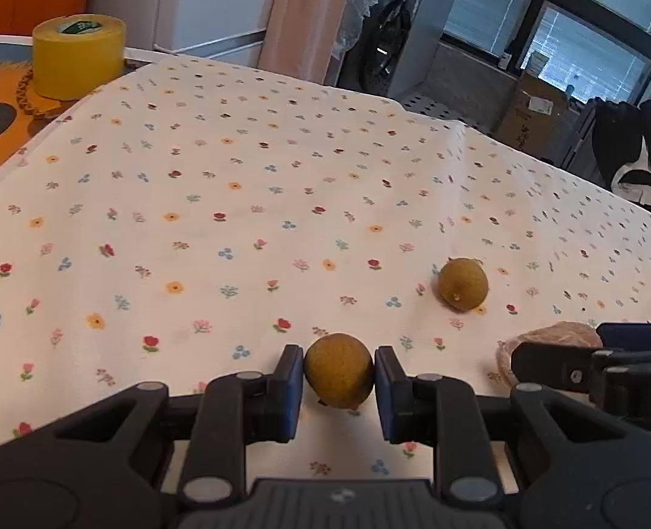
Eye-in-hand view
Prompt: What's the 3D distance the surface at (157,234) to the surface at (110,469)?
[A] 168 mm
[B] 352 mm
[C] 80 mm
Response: [A] 168 mm

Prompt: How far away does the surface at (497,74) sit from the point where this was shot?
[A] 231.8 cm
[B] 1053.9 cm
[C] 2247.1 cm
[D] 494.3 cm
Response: [A] 231.8 cm

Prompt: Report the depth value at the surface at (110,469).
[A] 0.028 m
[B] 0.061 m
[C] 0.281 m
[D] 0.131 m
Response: [B] 0.061 m

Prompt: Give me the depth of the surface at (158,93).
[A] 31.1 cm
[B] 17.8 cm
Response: [A] 31.1 cm

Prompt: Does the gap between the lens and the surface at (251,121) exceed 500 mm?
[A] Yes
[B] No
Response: [B] No

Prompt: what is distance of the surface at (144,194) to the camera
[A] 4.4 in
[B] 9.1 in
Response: [B] 9.1 in

